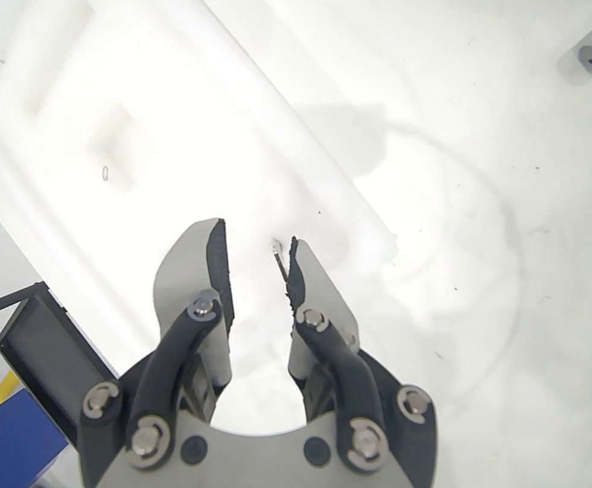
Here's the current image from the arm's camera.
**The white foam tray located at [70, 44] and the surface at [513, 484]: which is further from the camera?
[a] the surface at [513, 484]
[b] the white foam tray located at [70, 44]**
a

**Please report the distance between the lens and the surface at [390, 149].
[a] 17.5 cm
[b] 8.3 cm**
a

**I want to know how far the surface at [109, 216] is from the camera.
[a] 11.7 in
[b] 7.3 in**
b

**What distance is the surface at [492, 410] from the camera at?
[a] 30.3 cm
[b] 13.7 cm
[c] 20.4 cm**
c

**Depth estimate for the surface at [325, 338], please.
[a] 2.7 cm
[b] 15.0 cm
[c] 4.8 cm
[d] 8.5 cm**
d

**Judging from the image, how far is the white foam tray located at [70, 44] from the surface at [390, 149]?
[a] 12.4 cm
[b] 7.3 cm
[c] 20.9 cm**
c

